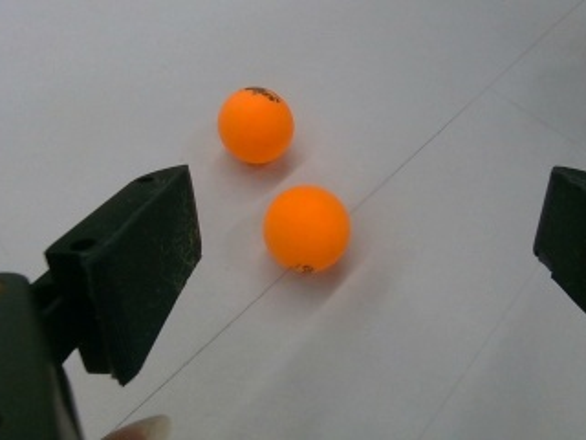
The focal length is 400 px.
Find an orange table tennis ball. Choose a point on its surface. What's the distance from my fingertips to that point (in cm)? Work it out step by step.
Where the fingertips would meet: at (359, 202), depth ≈ 10.8 cm
Orange table tennis ball: at (255, 114), depth ≈ 19.8 cm
Ahead = object depth - fingertip depth = 19.8 - 10.8 = 9.0 cm
Right of the fingertips ≈ -4.8 cm
Down from the fingertips ≈ -4.8 cm
Straight-line distance = √(ahead² + right² + down²) = √(9.0² + (-4.8)² + (-4.8)²) = 11.3 cm
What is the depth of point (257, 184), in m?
0.219
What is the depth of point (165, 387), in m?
0.163
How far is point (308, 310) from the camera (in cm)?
18.6
